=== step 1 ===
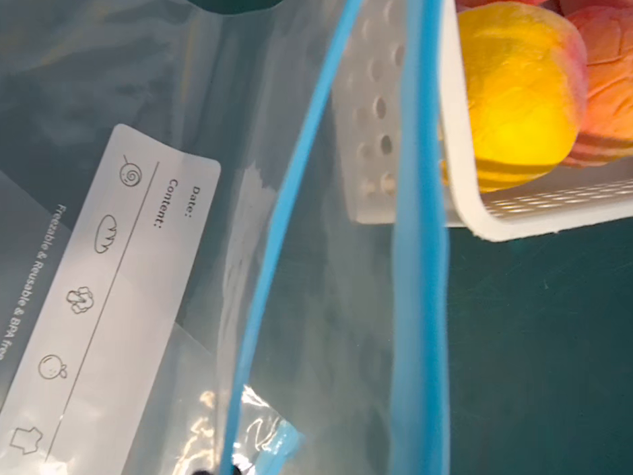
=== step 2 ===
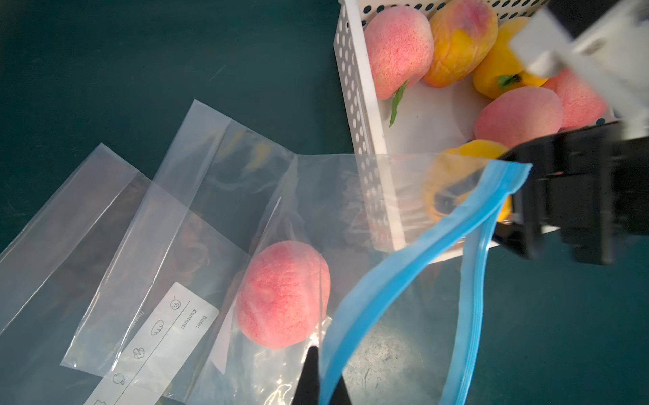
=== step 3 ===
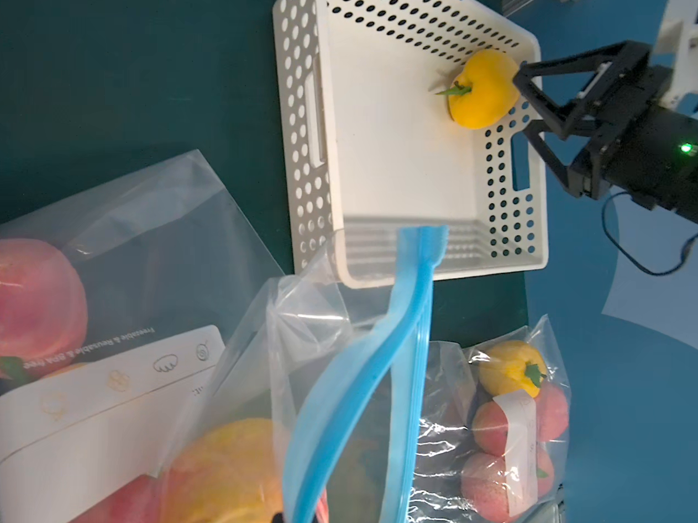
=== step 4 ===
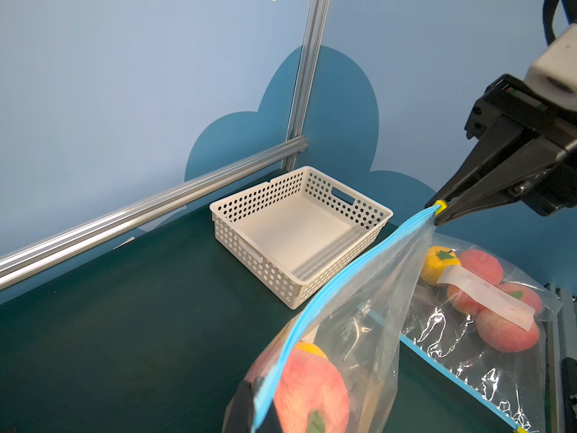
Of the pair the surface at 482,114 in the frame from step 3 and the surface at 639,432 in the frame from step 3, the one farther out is the surface at 639,432 in the frame from step 3.
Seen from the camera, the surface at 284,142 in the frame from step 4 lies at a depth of 757 mm.
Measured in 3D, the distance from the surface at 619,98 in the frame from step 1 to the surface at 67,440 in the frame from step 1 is 271 mm.
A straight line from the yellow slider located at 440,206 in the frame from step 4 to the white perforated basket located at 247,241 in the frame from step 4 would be 288 mm long.
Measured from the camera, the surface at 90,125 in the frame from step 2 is 219 mm away.
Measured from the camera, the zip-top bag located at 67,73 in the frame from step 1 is 160 mm away.
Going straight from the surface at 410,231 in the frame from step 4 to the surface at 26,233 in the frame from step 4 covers 506 mm.
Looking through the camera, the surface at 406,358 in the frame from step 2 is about 261 mm away.
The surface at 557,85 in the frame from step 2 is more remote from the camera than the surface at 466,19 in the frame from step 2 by 34 mm.
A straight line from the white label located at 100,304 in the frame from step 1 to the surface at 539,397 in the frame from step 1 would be 244 mm long.
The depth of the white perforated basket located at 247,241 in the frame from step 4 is 436 mm.
